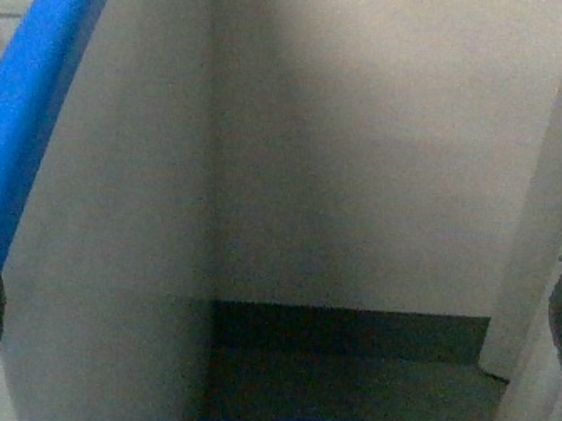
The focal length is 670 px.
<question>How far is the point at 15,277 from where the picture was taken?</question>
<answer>approx. 25.7cm</answer>
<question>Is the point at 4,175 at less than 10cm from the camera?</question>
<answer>no</answer>
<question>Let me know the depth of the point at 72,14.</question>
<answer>approx. 30.6cm</answer>
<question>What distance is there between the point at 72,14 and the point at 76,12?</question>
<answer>approx. 0.3cm</answer>
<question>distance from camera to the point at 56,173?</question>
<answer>approx. 29.0cm</answer>
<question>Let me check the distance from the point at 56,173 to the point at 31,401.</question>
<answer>approx. 9.9cm</answer>
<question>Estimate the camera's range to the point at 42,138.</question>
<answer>approx. 27.0cm</answer>
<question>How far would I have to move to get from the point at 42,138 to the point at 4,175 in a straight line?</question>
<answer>approx. 3.3cm</answer>
